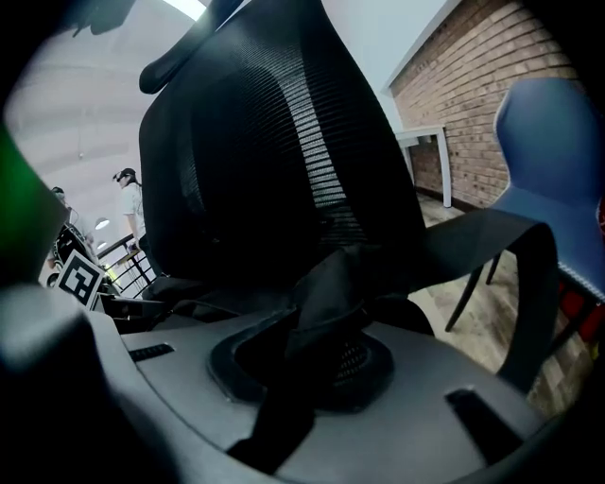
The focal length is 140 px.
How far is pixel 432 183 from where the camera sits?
3.814 ft

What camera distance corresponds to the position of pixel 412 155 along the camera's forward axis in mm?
1332

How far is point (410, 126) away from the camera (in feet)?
3.677

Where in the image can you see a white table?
(446,165)

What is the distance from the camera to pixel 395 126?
130.9 centimetres

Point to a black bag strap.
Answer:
[331,285]

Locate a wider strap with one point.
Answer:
[510,246]

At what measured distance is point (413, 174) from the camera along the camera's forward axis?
146.4 centimetres

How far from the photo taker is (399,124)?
4.188 feet

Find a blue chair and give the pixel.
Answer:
[548,151]

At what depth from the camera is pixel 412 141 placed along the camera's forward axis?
93.2 centimetres
